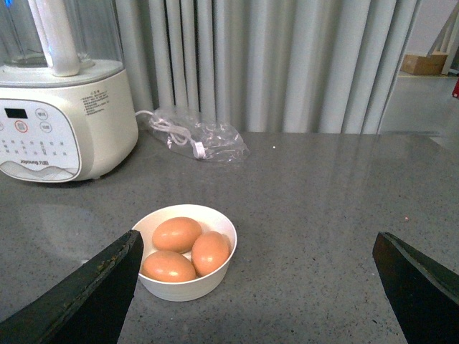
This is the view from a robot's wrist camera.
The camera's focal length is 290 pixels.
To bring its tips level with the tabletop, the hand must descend 0.190 metres.
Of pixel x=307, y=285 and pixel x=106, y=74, pixel x=307, y=285 is lower.
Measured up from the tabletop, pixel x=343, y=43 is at 0.198 metres.
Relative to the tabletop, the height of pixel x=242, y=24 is 0.231 metres.
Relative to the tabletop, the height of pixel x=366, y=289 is 0.000 metres.
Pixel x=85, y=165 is 0.047 metres above the tabletop.
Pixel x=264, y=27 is 0.226 metres above the tabletop.
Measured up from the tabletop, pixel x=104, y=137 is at 0.081 metres.
